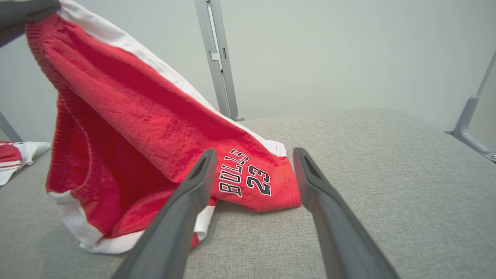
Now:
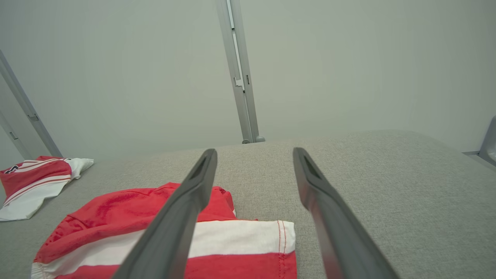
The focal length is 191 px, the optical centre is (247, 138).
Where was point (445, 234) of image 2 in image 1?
[427, 216]
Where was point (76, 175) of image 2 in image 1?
[28, 161]
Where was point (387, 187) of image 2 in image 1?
[367, 167]
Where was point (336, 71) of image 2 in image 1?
[318, 46]
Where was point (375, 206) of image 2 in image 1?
[354, 187]
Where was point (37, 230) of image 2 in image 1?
out of view
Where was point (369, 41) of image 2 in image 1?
[354, 13]
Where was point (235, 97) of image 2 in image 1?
[210, 70]
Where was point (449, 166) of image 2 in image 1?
[431, 144]
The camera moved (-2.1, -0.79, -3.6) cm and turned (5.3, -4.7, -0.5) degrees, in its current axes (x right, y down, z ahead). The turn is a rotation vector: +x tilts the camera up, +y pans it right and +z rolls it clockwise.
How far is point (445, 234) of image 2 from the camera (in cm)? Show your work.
Same point in image 1: (427, 216)
Lens distortion: too large to triangulate
Depth by eye ≈ 20.4 cm
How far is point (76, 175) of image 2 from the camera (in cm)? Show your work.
Same point in image 1: (28, 161)
Lens distortion: too large to triangulate
Depth by eye ≈ 45.3 cm
